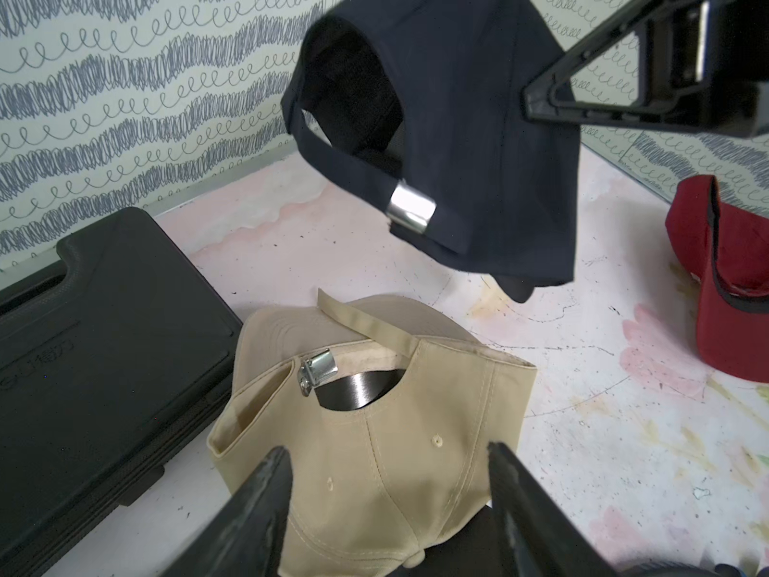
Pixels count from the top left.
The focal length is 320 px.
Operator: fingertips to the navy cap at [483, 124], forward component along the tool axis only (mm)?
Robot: 132mm
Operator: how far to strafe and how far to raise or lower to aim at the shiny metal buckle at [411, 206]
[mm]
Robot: right by 11mm, up by 48mm
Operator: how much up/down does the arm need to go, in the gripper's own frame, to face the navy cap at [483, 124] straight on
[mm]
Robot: up by 79mm
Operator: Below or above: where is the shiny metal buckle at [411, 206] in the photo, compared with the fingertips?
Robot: above
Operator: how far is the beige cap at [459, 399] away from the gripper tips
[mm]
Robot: 165mm
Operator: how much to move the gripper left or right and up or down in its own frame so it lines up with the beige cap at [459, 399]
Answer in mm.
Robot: right by 53mm, down by 99mm
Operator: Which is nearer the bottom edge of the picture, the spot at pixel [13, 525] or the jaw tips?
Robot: the spot at pixel [13, 525]
